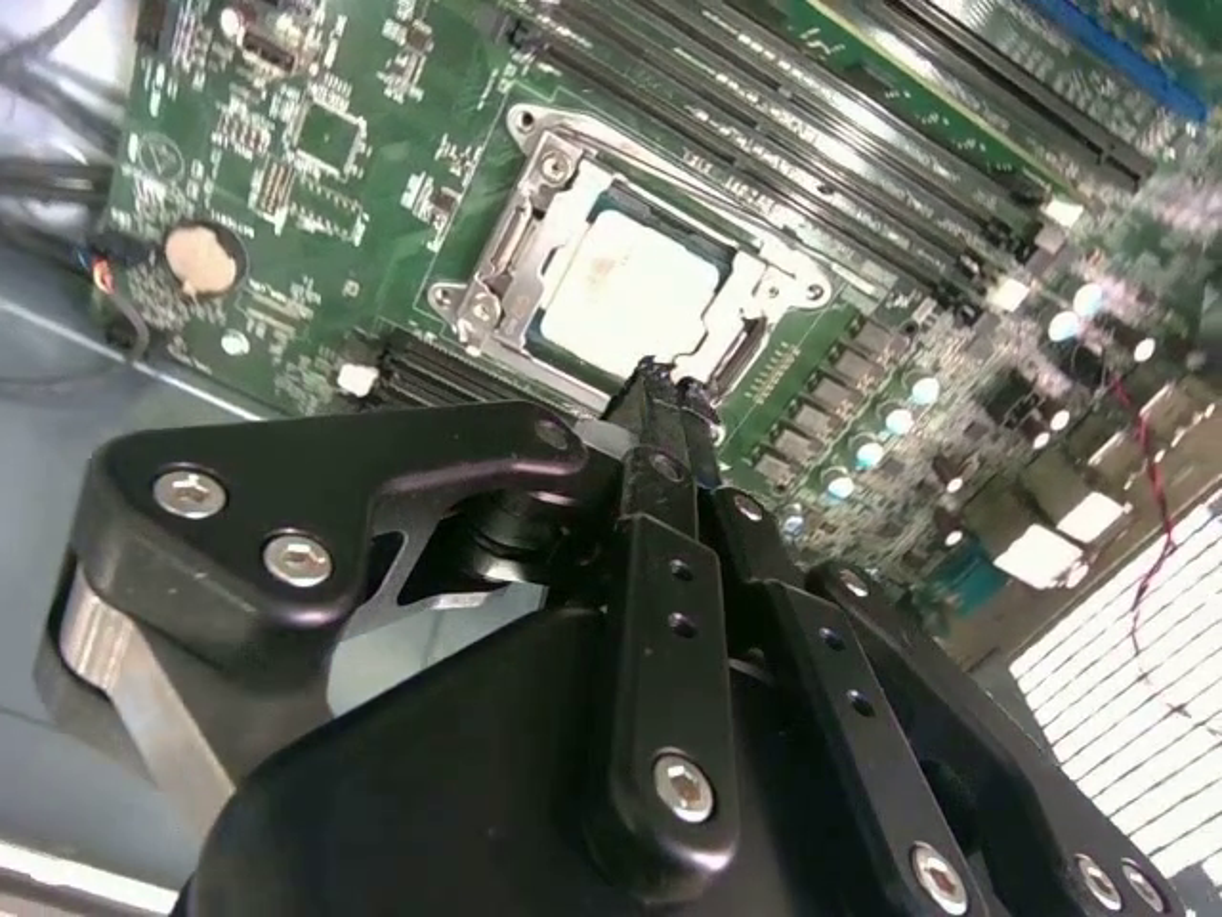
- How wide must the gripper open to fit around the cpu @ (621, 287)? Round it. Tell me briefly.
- 4 cm
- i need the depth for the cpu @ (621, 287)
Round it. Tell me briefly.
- Around 21 cm.
